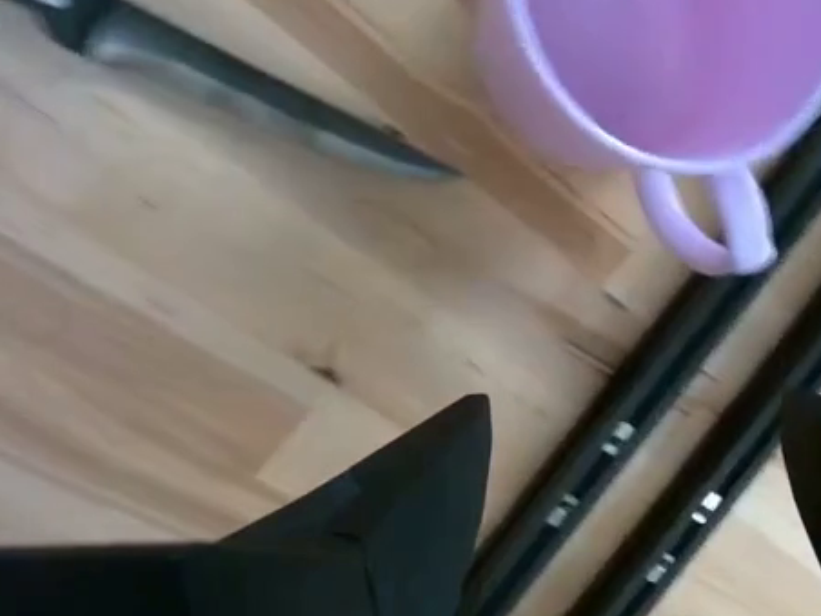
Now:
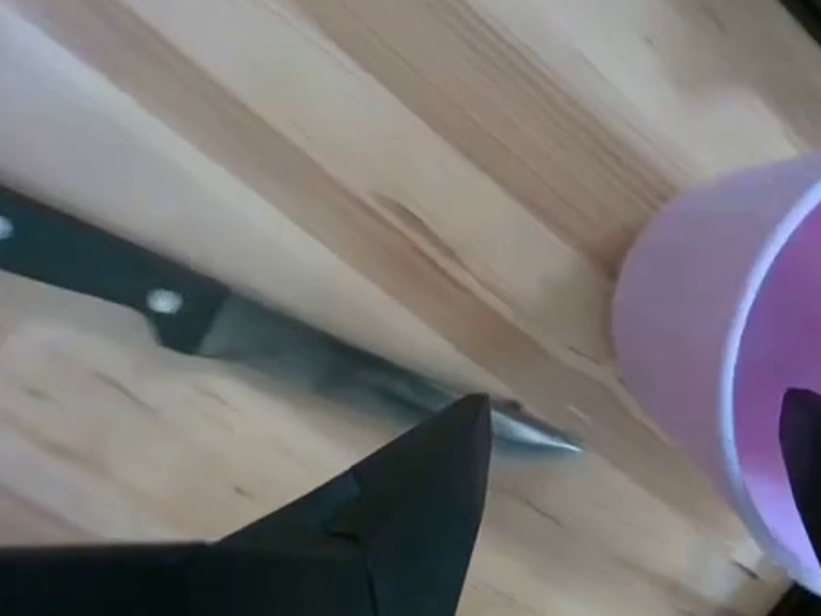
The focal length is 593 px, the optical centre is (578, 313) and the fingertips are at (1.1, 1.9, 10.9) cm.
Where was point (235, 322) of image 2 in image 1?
[124, 27]
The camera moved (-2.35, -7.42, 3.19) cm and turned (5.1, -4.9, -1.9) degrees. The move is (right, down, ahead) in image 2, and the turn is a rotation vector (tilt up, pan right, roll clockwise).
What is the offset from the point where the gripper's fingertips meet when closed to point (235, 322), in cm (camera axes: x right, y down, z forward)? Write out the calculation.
Match in image 1: (124, 27)
Lens distortion: small
Corrected for the turn = (124, 27) rotated by (-5.1, 4.9, 1.9) degrees = (222, 91)
Parallax in y = 91 - 322 = -231 px
Pixels from centre = 91 - 313 = -222 px
Depth = (focal length * move down - pixels from centre * move ahead) / parallax = (593 * (-7.42) - (-222) * 3.19) / (-231) = (-4400.06 - (-708.18)) / (-231) = -3691.88 / (-231) = 16.0 cm
Right of the camera ≈ -9.4 cm
Down from the camera ≈ 0.3 cm
From the fingertips = (right, down, depth) - fingertips = (-9.4, 0.3, 16.0) - (1.1, 1.9, 10.9) = (-10.5, -1.6, 5.1) cm
Between the fingers? no
